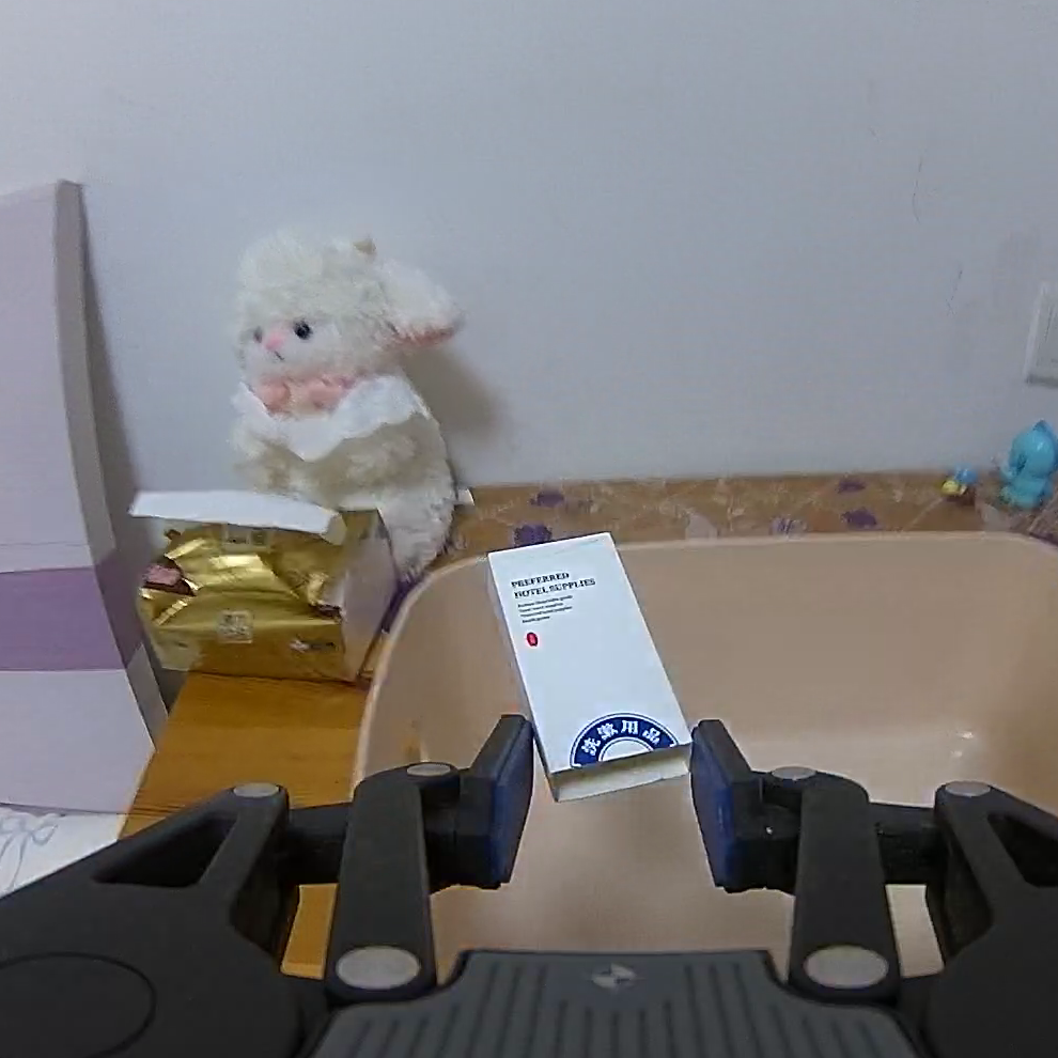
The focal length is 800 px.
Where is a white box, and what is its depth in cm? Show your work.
Position in the image: (603, 708)
Endpoints: (523, 682), (653, 645)
Span in the image = √((653 − 523)² + (682 − 645)²) = 135 px
Real span ≈ 2.8 cm
Depth = focal length × real span ÷ span in the image = 800 × 2.8 ÷ 135 = 16.6 cm
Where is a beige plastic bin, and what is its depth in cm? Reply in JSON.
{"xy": [906, 665], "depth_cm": 36.9}
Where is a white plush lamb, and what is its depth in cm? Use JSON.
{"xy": [336, 428], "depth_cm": 46.0}
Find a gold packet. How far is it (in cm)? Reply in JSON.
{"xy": [235, 602], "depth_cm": 41.7}
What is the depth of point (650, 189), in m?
0.536
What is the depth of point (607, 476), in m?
0.652
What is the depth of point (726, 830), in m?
0.102
